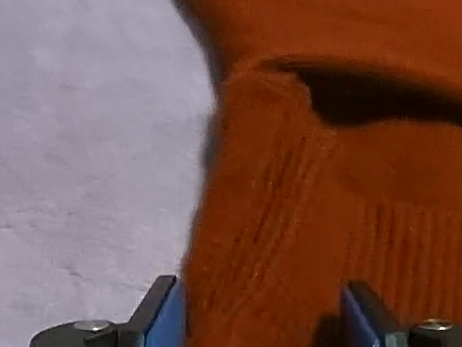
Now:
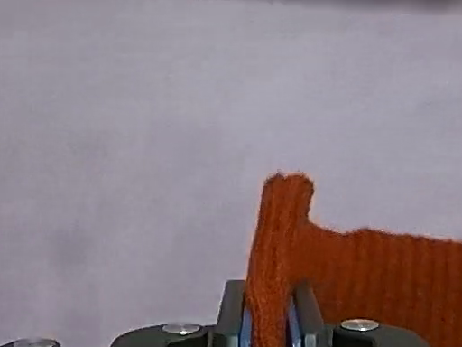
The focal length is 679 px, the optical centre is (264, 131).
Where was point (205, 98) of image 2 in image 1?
out of view
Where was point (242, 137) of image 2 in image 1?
out of view
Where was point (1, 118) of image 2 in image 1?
out of view
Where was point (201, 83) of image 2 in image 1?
out of view
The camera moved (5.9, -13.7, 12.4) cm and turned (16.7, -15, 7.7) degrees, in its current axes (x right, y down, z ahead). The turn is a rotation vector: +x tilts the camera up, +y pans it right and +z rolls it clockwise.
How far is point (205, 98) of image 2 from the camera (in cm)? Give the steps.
Match in image 1: out of view, so can't triangulate
Depth ≈ 40.1 cm
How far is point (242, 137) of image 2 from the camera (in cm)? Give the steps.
Match in image 1: out of view, so can't triangulate
Depth ≈ 36.8 cm
